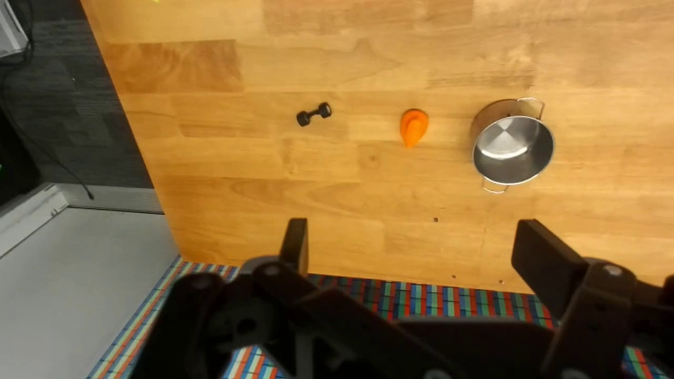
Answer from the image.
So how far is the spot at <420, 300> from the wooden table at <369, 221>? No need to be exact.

220 mm

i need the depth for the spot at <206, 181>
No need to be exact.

709 mm

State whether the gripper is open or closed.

Open.

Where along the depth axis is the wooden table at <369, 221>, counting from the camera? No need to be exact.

682 mm

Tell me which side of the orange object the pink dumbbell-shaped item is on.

The dumbbell-shaped item is to the left of the orange object, but it is black, not pink.

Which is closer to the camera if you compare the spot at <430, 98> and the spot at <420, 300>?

the spot at <430, 98>

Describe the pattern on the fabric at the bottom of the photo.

The fabric has multicoloured stripes, including red, blue, green and white.

